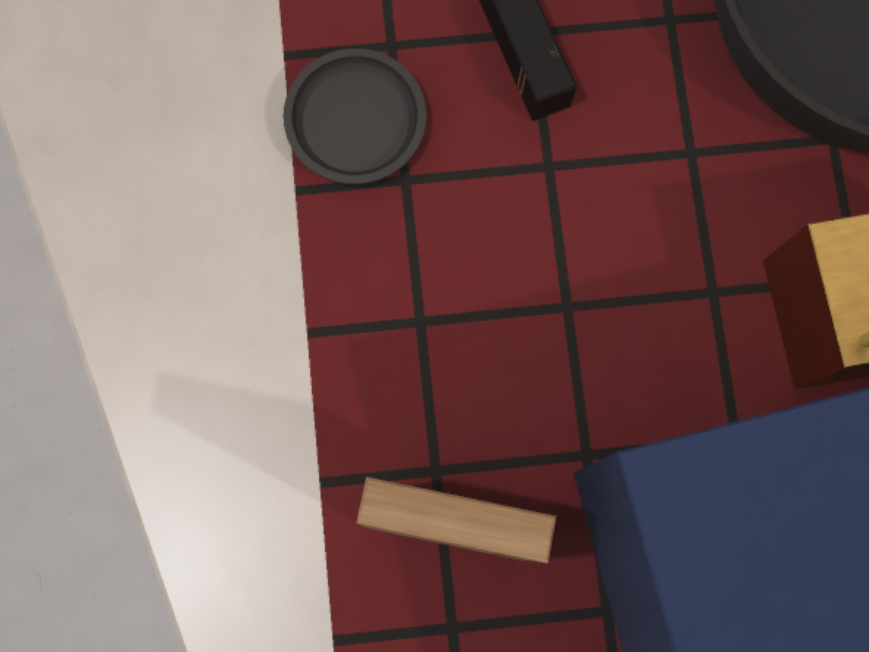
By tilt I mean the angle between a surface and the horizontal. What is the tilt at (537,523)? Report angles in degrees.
2°

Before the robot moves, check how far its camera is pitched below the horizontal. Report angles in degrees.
79°

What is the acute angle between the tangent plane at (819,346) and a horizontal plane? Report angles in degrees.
90°

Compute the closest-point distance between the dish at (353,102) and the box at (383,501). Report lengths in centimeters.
11cm

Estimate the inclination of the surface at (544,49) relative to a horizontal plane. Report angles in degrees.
0°

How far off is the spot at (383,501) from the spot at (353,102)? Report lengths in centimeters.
18cm

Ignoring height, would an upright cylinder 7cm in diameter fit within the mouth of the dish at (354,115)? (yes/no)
no

